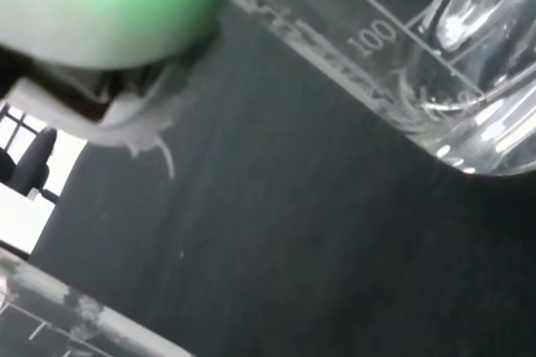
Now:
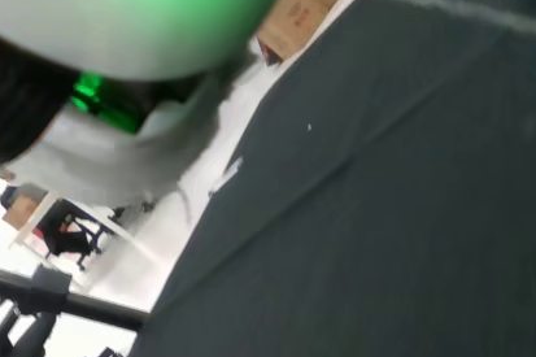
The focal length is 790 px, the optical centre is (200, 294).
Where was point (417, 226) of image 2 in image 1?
out of view
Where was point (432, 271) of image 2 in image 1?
out of view
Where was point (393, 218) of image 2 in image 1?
out of view
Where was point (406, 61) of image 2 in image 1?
out of view
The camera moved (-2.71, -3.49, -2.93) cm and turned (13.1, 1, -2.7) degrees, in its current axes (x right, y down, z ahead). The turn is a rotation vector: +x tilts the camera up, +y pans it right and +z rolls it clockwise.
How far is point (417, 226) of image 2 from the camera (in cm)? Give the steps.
In image 1: out of view, so can't triangulate
Estimated depth: about 31.6 cm
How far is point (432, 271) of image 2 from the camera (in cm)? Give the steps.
In image 1: out of view, so can't triangulate
Estimated depth: about 28.2 cm
